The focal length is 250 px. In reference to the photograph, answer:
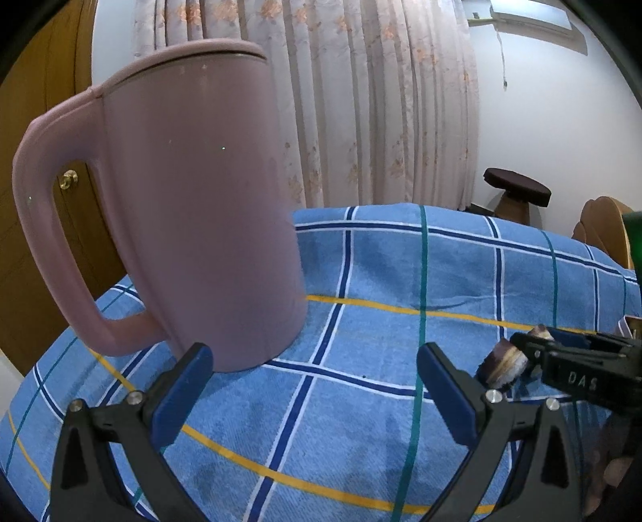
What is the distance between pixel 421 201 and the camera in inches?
56.97

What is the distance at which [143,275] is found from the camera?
0.396 feet

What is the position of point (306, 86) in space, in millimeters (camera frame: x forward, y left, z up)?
(714, 29, 697)

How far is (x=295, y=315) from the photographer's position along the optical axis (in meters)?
0.193

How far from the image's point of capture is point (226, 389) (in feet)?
0.520

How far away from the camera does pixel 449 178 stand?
1.600 m

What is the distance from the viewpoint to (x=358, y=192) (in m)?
1.113

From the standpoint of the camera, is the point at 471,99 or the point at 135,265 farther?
the point at 471,99

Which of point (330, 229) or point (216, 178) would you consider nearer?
point (216, 178)

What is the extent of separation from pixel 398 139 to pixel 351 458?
1.235 meters

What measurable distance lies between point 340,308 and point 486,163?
2463 mm

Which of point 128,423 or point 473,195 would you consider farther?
point 473,195

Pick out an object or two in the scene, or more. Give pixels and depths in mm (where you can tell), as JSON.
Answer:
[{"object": "tall pink jug", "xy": [192, 221], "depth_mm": 112}, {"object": "wooden chair", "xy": [602, 224]}]

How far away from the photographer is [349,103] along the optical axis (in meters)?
0.827

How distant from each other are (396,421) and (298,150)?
0.832 m

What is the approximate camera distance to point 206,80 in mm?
79

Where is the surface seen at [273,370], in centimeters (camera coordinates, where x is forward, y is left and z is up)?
(17.2, 3.0, -7.2)

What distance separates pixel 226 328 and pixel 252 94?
14.1 centimetres
